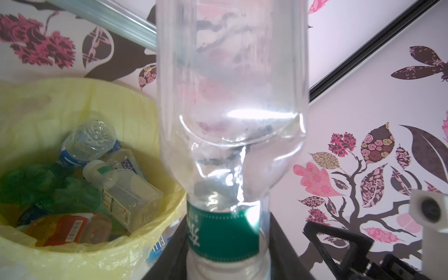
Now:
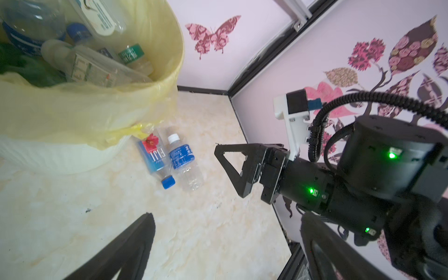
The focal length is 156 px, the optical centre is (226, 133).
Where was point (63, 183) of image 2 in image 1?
out of view
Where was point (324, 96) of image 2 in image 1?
[313, 175]
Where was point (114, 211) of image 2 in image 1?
out of view
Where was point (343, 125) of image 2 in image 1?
[333, 205]
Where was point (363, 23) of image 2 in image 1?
[335, 119]
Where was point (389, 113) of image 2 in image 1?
[371, 198]
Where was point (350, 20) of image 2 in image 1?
[324, 115]
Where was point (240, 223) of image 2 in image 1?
out of view
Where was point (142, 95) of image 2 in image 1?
[159, 230]
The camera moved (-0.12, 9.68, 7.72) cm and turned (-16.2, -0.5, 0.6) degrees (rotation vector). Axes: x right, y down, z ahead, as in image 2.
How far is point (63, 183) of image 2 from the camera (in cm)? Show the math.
In image 1: out of view, so can't triangulate
Depth by eye ≈ 30.8 cm
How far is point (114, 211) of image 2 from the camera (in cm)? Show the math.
In image 1: out of view, so can't triangulate
Depth by eye ≈ 33.9 cm
